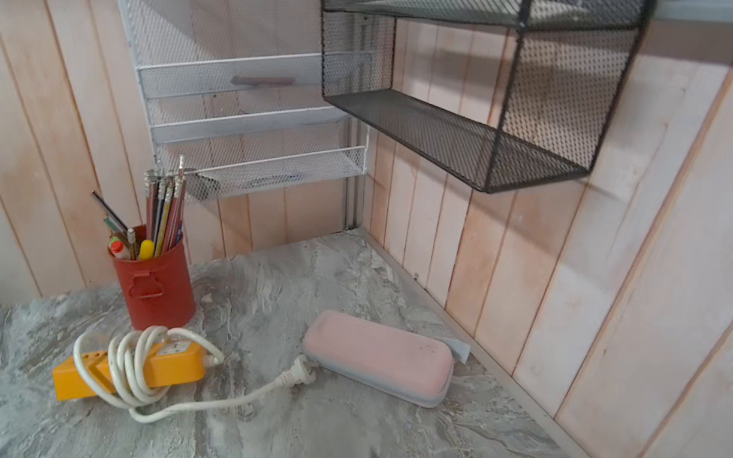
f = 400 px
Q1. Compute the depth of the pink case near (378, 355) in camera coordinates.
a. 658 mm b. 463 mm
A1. b

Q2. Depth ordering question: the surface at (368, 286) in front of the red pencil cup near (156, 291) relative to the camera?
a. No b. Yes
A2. a

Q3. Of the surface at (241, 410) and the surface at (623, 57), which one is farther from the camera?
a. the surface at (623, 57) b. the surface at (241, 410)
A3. b

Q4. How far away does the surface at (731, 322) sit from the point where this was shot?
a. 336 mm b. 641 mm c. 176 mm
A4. a

